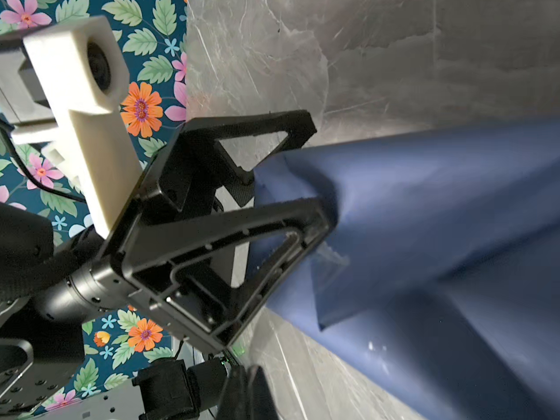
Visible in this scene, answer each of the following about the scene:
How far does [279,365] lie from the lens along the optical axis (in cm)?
38.4

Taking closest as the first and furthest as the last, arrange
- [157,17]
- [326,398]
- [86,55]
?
[86,55] → [326,398] → [157,17]

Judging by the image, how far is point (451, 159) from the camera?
3.33 inches

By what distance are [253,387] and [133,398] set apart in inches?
15.52

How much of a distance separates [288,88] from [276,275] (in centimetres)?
25.3

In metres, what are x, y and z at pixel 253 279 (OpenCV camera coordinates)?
(-0.012, 0.030, 0.133)

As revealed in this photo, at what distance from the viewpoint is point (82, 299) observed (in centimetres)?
17.1

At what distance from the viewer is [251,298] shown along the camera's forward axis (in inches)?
5.21

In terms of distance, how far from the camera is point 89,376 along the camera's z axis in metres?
0.663

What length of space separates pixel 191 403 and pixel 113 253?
14.92 inches

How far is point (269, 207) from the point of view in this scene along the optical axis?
114 mm

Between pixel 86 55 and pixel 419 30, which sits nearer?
pixel 86 55

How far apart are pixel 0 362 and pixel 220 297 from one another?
16.8 cm

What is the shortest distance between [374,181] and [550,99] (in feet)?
0.449

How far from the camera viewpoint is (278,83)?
346 millimetres

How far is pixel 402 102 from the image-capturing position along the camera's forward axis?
9.25 inches

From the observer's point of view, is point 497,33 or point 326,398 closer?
point 497,33

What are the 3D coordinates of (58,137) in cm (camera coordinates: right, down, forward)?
(-9.5, -2.9, 11.7)

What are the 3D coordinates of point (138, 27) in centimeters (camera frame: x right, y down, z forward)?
(-28.7, -34.6, 56.9)

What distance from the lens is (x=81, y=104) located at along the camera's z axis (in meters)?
0.110

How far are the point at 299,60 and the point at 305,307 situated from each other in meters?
0.267

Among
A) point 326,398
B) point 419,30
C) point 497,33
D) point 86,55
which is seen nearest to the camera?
point 86,55

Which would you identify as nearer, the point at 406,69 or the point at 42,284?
the point at 42,284
